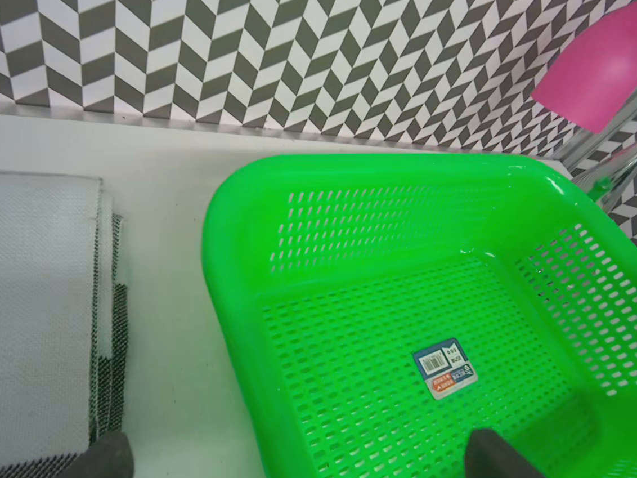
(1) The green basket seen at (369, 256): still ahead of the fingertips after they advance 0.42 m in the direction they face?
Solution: No
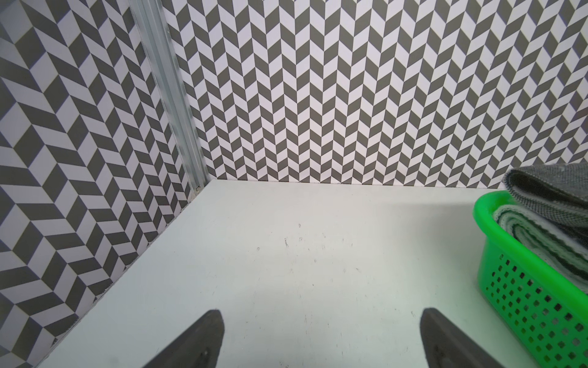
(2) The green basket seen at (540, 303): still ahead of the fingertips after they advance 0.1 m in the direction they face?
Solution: No
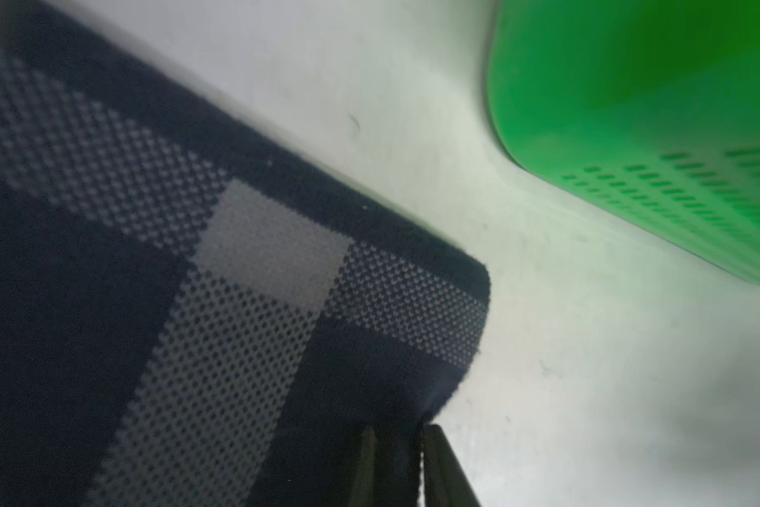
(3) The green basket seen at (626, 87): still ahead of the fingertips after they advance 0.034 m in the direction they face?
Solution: No
